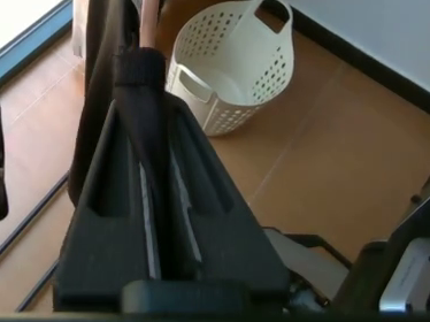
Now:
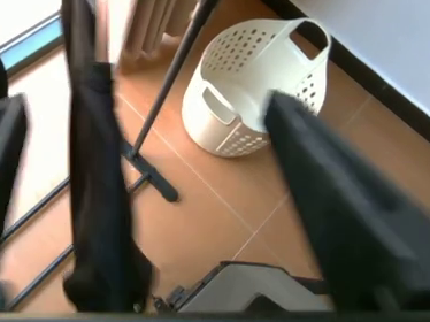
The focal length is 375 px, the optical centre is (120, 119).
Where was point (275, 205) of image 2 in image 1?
[265, 174]
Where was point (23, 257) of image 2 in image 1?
[33, 254]
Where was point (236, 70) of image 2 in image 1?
[211, 54]
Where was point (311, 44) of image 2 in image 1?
[276, 18]
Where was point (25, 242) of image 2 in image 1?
[34, 240]
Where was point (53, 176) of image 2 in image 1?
[52, 176]
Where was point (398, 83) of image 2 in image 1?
[365, 45]
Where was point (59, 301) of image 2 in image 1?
hidden
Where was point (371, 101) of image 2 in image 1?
[343, 66]
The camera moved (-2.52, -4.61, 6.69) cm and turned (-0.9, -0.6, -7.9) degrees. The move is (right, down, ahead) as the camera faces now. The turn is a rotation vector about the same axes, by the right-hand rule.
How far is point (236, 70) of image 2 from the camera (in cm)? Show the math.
Same point in image 1: (211, 54)
Lens distortion: small
Corrected for the turn = (211, 54) rotated by (0.9, 0.6, 7.9) degrees = (224, 61)
Shift in x = 224 - 236 = -12 px
Pixels from centre = 224 - 120 = 104 px
Depth = (focal length * move right - pixels from centre * move ahead) / shift = (375 * (-2.52) - 104 * 6.69) / (-12) = (-945 - 695.76) / (-12) = -1640.76 / (-12) = 136.7 cm
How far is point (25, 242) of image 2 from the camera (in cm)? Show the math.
Same point in image 1: (34, 240)
Lens distortion: small
Corrected for the turn = (34, 240) rotated by (0.9, 0.6, 7.9) degrees = (23, 221)
Shift in y = 221 - 242 = -21 px
Pixels from centre = 221 - 119 = 102 px
Depth = (focal length * move down - pixels from centre * move ahead) / shift = (375 * (-4.61) - 102 * 6.69) / (-21) = (-1728.75 - 682.38) / (-21) = -2411.13 / (-21) = 114.8 cm
